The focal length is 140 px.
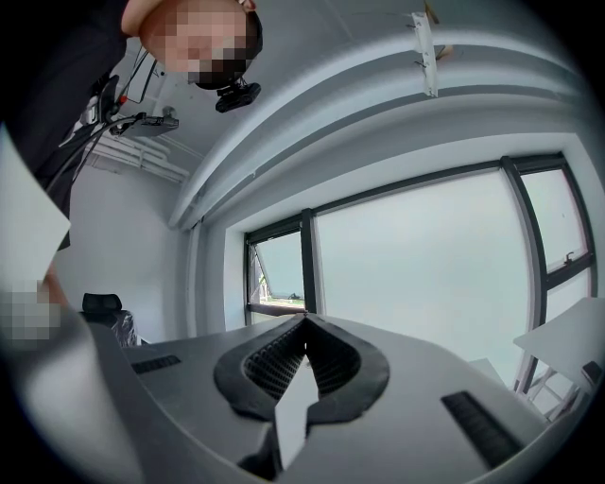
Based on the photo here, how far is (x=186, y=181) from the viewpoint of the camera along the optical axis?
5.732ft

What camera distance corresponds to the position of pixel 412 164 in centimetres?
65.4

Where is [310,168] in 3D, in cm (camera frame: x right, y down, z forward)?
(3.5, -50.0, 91.8)

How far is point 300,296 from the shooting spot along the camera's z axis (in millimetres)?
1458

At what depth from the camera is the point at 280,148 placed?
77.9 cm

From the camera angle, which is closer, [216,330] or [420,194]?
[420,194]

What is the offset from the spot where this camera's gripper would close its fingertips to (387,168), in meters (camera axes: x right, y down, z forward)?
(0.480, -0.477, 0.608)

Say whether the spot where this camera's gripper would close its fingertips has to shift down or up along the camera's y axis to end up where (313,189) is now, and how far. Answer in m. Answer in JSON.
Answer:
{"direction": "up", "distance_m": 0.399}

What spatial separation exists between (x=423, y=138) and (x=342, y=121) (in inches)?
17.92

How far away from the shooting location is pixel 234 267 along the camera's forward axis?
1.480m

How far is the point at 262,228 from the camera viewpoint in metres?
1.538

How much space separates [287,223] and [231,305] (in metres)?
1.045

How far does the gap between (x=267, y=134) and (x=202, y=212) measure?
3.807ft

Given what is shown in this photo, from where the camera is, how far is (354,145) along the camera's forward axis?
2.473ft

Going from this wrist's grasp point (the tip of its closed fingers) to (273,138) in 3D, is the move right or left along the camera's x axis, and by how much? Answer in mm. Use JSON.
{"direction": "left", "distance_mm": 176}

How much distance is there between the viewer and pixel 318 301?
103.3 centimetres

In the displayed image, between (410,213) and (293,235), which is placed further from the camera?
(293,235)

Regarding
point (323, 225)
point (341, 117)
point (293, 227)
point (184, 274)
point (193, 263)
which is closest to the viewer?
point (341, 117)

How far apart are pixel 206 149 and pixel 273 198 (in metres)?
1.992

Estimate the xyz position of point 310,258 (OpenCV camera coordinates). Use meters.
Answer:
(0.040, 0.130, 1.106)

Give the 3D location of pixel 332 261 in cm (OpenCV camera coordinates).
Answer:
(20.8, 15.1, 109.2)

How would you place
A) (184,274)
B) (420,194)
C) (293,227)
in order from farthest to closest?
(184,274) > (293,227) > (420,194)

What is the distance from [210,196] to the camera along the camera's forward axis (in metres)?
1.164

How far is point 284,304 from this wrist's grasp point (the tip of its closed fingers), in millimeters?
1585

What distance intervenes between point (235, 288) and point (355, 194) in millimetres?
1487

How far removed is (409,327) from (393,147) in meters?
1.075

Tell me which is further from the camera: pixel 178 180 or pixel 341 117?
pixel 178 180
